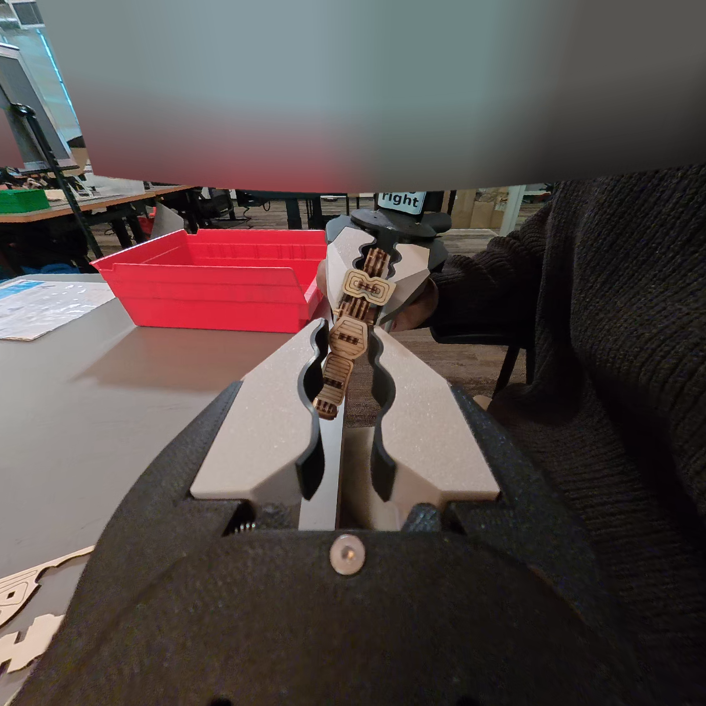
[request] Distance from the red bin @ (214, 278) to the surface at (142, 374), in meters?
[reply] Approx. 0.147 meters
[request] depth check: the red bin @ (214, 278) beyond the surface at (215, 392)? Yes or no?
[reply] Yes
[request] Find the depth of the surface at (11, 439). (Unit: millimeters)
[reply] Approx. 282 millimeters
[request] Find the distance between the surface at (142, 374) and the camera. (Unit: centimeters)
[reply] Approx. 36.4 centimeters
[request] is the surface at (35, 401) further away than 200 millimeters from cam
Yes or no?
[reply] Yes
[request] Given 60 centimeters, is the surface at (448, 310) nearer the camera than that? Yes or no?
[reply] Yes
